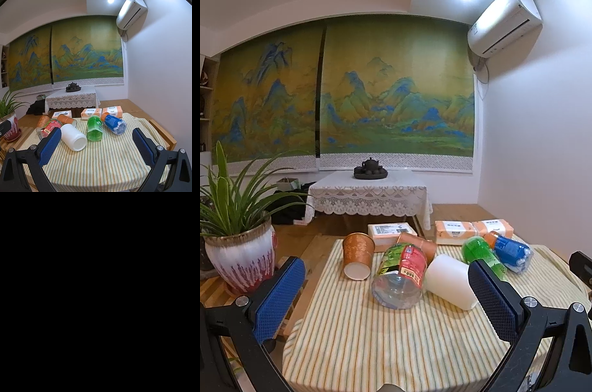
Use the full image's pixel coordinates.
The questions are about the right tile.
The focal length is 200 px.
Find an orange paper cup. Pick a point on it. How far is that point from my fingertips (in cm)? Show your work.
Where the fingertips would meet: at (386, 251), depth: about 13.1 cm
Orange paper cup: at (358, 255), depth: about 37.3 cm
Ahead = object depth - fingertip depth = 37.3 - 13.1 = 24.2 cm
Right of the fingertips: about -5.5 cm
Down from the fingertips: about 7.5 cm
Distance = sqrt(ahead^2 + right^2 + down^2) = sqrt(24.2^2 + (-5.5)^2 + 7.5^2) = 25.9 cm
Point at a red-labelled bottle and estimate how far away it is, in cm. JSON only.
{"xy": [402, 275], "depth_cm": 28.1}
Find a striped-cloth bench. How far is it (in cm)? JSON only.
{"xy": [386, 335], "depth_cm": 24.8}
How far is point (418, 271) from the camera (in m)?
0.307
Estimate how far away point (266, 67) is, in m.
1.469
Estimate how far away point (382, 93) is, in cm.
163.9
